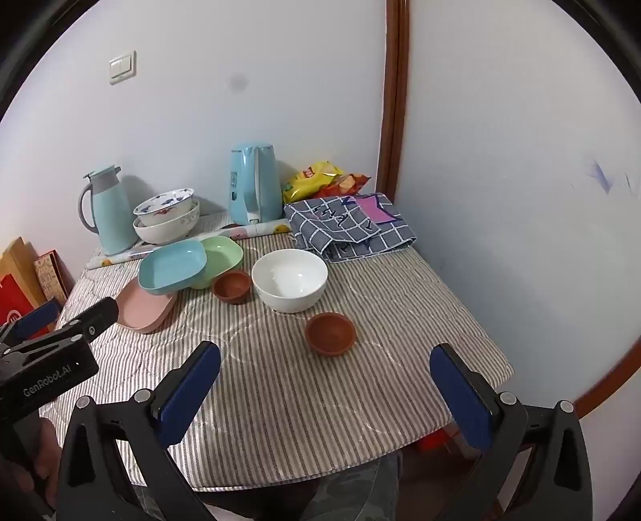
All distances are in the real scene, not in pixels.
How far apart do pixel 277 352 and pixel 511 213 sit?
1.652 feet

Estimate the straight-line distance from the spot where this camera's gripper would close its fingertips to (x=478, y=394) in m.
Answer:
0.083

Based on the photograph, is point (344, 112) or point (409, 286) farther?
point (344, 112)

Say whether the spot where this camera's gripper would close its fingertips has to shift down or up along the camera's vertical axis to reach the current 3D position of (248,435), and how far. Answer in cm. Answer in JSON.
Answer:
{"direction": "down", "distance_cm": 16.2}

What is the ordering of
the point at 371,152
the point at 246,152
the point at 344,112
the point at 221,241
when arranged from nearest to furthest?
the point at 246,152 → the point at 221,241 → the point at 344,112 → the point at 371,152

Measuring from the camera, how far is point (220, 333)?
0.361m

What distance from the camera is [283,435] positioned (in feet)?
0.817

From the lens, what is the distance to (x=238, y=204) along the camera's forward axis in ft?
1.880

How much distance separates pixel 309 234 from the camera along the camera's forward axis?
0.500 metres

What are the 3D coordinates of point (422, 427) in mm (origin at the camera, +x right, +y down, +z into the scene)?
(128, 201, 258)

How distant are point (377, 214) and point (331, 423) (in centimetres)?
47.4

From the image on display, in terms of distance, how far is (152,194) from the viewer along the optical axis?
587 millimetres

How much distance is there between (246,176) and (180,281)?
26.4 centimetres

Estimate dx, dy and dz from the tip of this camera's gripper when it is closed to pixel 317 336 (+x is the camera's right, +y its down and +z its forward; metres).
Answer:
(-0.012, 0.056, 0.220)

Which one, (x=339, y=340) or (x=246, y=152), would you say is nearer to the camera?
(x=339, y=340)

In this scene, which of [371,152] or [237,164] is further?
[371,152]

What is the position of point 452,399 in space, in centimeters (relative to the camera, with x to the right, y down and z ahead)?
(5.1, 5.0, 7.9)

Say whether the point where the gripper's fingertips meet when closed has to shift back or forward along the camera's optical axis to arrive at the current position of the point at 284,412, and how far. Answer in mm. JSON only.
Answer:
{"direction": "forward", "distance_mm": 143}

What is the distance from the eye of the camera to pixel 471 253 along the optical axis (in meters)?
0.520

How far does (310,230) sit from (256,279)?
0.172 meters

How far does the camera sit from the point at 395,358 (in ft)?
1.121

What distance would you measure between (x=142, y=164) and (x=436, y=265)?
0.919 meters

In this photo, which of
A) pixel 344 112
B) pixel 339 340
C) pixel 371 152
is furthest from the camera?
pixel 371 152

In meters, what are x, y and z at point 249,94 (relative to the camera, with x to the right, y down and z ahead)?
(-0.208, -0.491, 0.526)

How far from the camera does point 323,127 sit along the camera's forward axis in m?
0.651

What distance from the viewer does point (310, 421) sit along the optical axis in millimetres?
267

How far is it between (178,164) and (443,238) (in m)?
0.780
